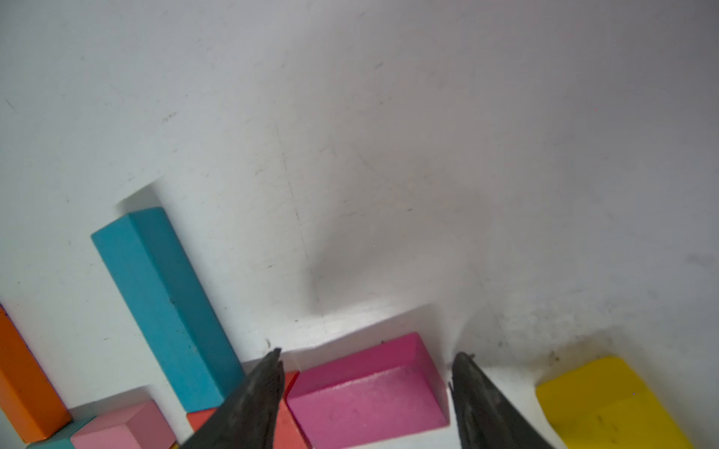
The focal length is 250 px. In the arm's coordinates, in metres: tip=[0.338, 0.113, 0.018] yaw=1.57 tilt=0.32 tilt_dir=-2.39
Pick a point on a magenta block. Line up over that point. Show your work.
Magenta block: pixel (365, 397)
Where the gripper would land: (359, 366)
Error right in the image ≈ 0.003 m
Error up in the image ≈ -0.009 m
Image right, in the arm's axes = (cos(yaw), sin(yaw)) = (cos(1.57), sin(1.57)) = (0.001, 1.000)
Image up, in the arm's axes = (-sin(yaw), cos(yaw)) = (-1.000, 0.001)
Move = error right × image right + error up × image up = 0.003 × (0.001, 1.000) + (-0.009) × (-1.000, 0.001) = (0.009, 0.003) m
New position = tip + move = (0.338, 0.113) + (0.009, 0.003) = (0.347, 0.116) m
Distance to move = √(0.009² + 0.003²) = 0.009 m
Already lined up (within 0.02 m)? 0.009 < 0.02, so yes
